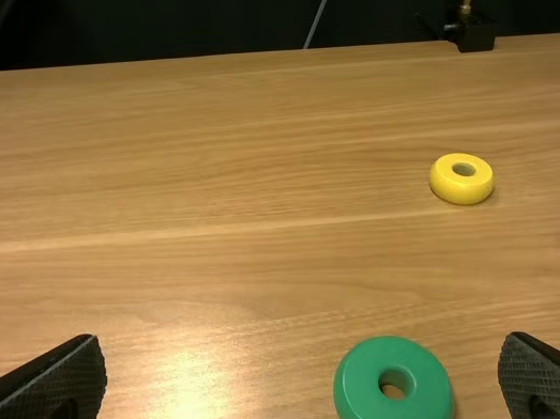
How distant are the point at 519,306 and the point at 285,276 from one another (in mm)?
145

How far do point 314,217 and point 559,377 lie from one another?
0.255 meters

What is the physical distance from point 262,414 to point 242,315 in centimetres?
6.2

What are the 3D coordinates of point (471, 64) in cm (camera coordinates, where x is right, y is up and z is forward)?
(23.9, 18.1, 51.3)

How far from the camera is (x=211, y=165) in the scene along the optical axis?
1.251 feet

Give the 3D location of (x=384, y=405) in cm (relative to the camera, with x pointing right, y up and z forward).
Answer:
(4.8, -9.0, 18.8)

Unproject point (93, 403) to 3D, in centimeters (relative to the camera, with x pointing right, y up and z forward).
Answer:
(-3.4, -3.6, 7.7)

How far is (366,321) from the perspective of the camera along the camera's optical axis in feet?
0.805

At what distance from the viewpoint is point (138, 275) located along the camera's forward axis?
28.6cm

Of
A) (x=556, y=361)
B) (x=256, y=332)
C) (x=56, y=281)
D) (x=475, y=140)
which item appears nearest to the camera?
(x=556, y=361)

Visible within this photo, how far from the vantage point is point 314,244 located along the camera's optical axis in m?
0.297

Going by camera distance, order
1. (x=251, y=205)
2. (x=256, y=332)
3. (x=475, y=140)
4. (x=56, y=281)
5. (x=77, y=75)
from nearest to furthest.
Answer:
(x=256, y=332) → (x=56, y=281) → (x=251, y=205) → (x=475, y=140) → (x=77, y=75)

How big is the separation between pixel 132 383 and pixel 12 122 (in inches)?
14.80

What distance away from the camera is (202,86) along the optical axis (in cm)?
50.9

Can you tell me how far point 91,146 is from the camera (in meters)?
0.419

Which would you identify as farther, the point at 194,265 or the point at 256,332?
the point at 194,265

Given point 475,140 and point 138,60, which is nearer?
point 475,140

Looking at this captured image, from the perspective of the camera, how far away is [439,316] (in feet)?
0.799

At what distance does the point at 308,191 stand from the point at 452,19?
0.390m

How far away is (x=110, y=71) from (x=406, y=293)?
1.609ft

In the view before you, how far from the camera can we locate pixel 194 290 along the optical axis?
0.895 feet

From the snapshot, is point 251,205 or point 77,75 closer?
point 251,205

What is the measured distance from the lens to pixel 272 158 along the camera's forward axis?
383mm
